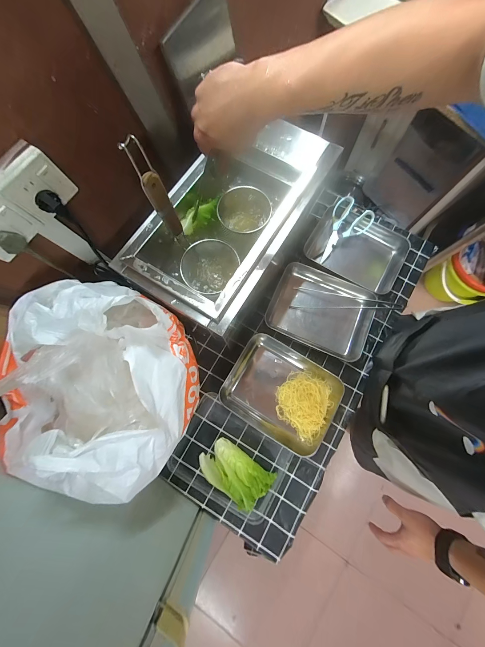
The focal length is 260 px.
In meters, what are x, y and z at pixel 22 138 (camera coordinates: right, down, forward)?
(-0.337, -0.287, 0.390)

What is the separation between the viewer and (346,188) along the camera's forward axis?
1.452 m

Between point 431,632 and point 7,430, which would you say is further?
point 431,632

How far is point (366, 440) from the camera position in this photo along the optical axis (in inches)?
24.89

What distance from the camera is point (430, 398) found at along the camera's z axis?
30.7 centimetres

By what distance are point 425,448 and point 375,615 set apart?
55.06 inches

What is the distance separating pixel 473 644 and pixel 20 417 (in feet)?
6.333

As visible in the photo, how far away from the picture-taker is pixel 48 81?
37.3 centimetres

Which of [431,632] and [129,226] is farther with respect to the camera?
[431,632]

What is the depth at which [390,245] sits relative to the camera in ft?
2.288

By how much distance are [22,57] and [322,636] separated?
1.972 metres

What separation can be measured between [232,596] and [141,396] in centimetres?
131.9

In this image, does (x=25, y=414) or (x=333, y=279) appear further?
(x=333, y=279)

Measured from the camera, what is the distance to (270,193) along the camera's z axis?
0.568 metres

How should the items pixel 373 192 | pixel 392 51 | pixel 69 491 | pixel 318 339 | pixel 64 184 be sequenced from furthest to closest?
pixel 373 192, pixel 318 339, pixel 64 184, pixel 69 491, pixel 392 51

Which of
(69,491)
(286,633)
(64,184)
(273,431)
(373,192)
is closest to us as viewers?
(69,491)

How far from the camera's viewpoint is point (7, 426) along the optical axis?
45.3cm

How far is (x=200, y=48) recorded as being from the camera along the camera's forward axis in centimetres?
108.2

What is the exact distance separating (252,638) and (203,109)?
174.3 cm

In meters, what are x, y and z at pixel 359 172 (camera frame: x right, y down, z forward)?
(0.676, -0.869, 1.372)

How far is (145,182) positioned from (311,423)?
0.572 metres

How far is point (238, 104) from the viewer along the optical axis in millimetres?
278

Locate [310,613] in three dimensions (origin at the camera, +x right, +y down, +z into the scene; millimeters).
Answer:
(299, 1219, 1156)
